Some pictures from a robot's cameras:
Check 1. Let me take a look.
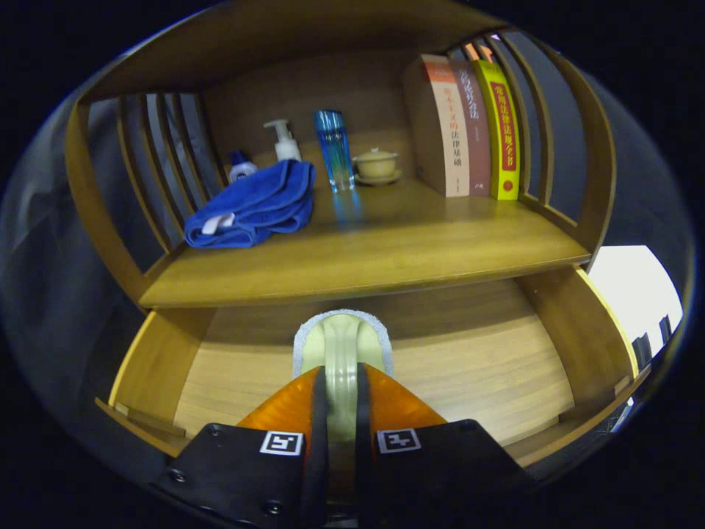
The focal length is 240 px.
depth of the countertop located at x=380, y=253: 9.1 in
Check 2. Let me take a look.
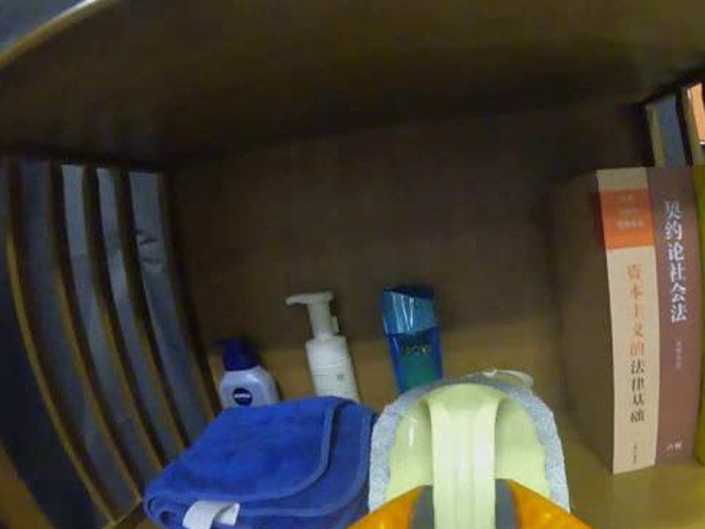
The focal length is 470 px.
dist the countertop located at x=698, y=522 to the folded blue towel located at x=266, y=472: 12.8 in
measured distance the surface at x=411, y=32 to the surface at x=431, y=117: 8.6 in
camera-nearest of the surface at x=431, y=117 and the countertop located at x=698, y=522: the countertop located at x=698, y=522
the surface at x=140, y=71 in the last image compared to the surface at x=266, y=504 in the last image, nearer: the surface at x=140, y=71 in the last image
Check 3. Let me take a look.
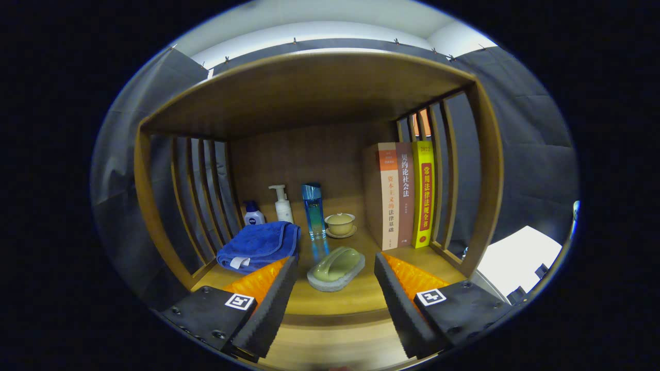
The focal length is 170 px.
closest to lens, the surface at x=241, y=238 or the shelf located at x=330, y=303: the shelf located at x=330, y=303
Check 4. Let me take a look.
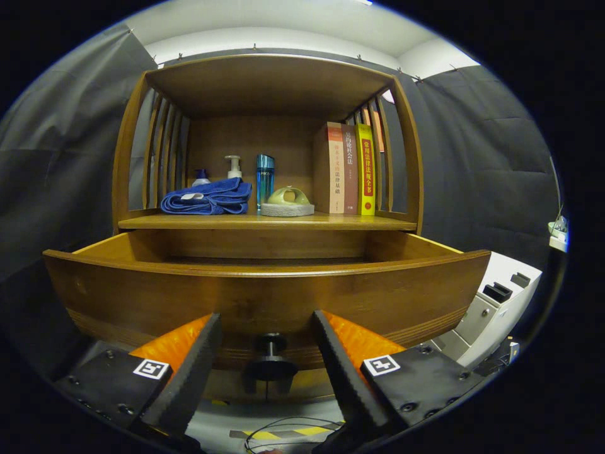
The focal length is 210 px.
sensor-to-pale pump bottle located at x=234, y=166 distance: 23.4 in
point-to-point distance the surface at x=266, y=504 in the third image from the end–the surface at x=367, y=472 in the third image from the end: 3.3 in
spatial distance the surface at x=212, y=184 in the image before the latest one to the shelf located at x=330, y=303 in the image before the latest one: 17.1 in
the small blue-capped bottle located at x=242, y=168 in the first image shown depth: 16.3 in
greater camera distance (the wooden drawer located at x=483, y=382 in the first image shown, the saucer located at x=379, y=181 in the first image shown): the saucer
